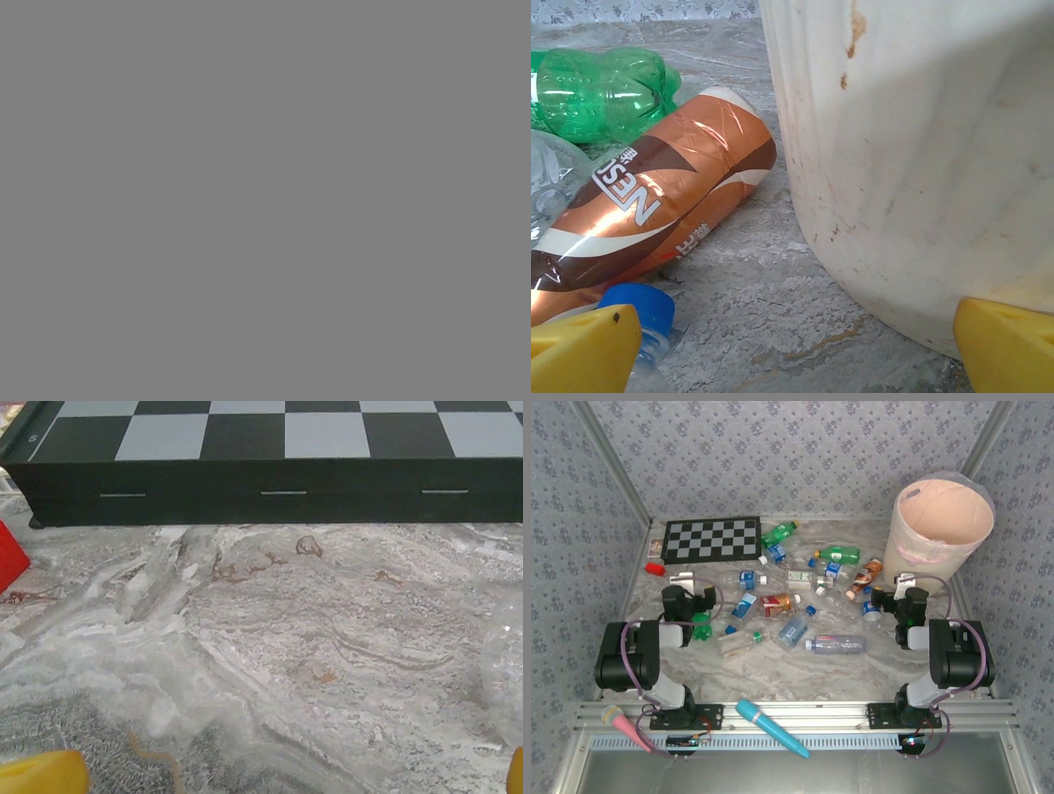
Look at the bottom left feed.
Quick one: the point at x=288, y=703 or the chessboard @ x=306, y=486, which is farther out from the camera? The chessboard @ x=306, y=486
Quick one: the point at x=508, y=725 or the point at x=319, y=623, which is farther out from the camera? The point at x=319, y=623
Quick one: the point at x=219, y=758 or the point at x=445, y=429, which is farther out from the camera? The point at x=445, y=429
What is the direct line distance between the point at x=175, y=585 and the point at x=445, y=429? Approximately 154 mm
